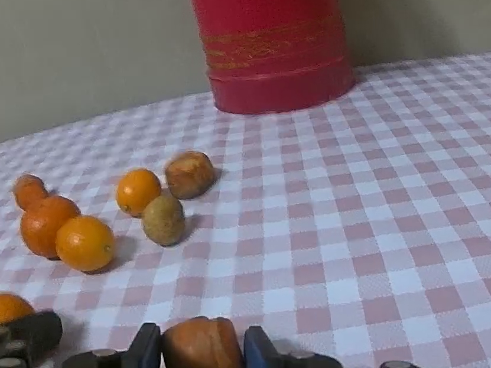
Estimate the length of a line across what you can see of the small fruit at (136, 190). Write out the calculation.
Actual size ≈ 3.2 cm
Endpoints: (120, 209), (153, 172)
Apparent size = √((153 − 120)² + (209 − 172)²) = 50 px
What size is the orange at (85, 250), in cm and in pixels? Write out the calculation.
Actual size ≈ 3.1 cm
Endpoints: (85, 216), (85, 272)
Apparent size = 272 − 216 = 56 px
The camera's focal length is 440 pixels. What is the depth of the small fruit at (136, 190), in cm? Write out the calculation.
Depth = focal length × actual size ÷ apparent size = 440 × 3.2 ÷ 50 = 28.2 cm
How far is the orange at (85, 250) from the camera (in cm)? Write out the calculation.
Depth = focal length × actual size ÷ apparent size = 440 × 3.1 ÷ 56 = 24.4 cm
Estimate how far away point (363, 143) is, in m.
0.306
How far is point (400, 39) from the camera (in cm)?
46.3
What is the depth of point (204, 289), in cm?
21.6
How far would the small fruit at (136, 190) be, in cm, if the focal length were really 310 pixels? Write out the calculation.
Depth = focal length × actual size ÷ apparent size = 310 × 3.2 ÷ 50 = 19.8 cm
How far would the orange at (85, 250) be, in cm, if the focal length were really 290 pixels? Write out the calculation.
Depth = focal length × actual size ÷ apparent size = 290 × 3.1 ÷ 56 = 16.1 cm
